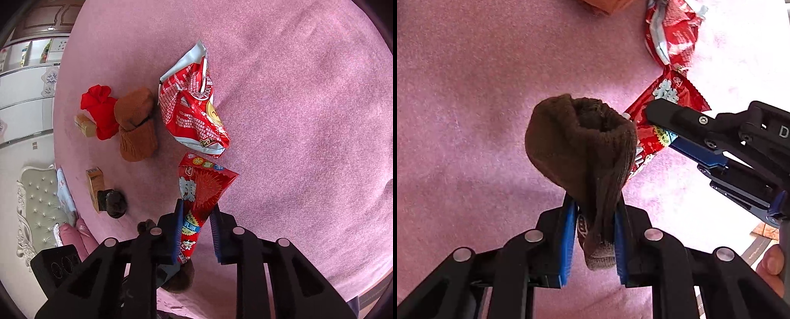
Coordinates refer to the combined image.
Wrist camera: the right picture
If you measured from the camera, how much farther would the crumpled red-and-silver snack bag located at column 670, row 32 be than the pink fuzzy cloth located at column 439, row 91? by 5.2 cm
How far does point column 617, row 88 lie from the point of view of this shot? Depth: 15.7 cm.
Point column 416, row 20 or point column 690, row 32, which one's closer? It's point column 416, row 20.
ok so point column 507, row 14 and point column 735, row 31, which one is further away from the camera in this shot My answer is point column 735, row 31.
